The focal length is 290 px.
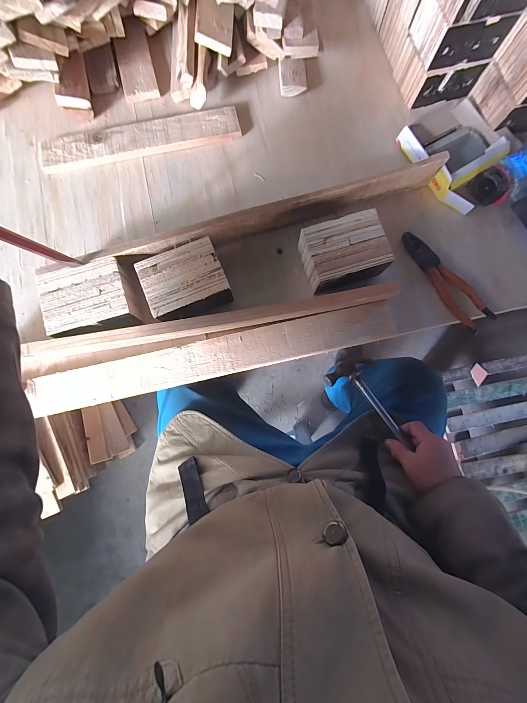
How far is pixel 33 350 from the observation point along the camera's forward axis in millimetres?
410

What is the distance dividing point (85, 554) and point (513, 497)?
1394 mm

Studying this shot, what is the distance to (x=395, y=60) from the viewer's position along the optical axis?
55.3 centimetres

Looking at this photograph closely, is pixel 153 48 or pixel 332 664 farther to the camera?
pixel 153 48

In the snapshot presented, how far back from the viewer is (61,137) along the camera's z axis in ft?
1.700

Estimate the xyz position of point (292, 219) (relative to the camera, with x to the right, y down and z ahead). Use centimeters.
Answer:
(4.8, -22.2, 48.4)

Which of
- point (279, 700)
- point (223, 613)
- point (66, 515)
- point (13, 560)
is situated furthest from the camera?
point (66, 515)

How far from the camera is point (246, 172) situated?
1.719 ft

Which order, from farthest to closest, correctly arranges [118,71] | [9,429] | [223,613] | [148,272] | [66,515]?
1. [66,515]
2. [118,71]
3. [148,272]
4. [9,429]
5. [223,613]

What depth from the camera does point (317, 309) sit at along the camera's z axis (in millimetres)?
431

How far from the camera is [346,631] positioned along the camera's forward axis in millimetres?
177

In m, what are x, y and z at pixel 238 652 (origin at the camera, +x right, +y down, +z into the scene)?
(-0.014, 0.160, 0.153)

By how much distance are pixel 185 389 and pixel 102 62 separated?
648 millimetres

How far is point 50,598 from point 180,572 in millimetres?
123

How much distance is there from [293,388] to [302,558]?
863 millimetres

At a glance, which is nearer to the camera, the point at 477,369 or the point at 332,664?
the point at 332,664

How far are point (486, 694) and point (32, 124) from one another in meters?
0.923

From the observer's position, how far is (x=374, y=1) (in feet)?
1.850

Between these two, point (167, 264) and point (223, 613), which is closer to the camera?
point (223, 613)

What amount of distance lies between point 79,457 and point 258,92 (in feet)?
3.576

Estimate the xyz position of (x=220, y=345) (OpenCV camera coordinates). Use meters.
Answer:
(-0.067, -0.010, 0.453)

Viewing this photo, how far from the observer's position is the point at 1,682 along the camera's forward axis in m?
0.163

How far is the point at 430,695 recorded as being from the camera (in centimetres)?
16.6
